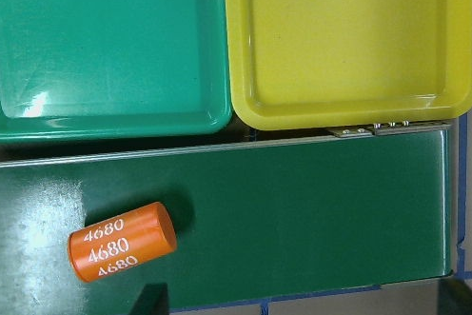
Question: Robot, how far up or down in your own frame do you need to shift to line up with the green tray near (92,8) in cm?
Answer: 14.8 centimetres up in the wrist view.

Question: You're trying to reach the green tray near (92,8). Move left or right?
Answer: Looks like left.

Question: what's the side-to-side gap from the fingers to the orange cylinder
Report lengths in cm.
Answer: 12.4 centimetres to the left.

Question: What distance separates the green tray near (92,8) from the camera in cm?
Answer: It's about 43.6 centimetres away.

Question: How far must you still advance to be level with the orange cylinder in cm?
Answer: About 21.5 centimetres along the axis.

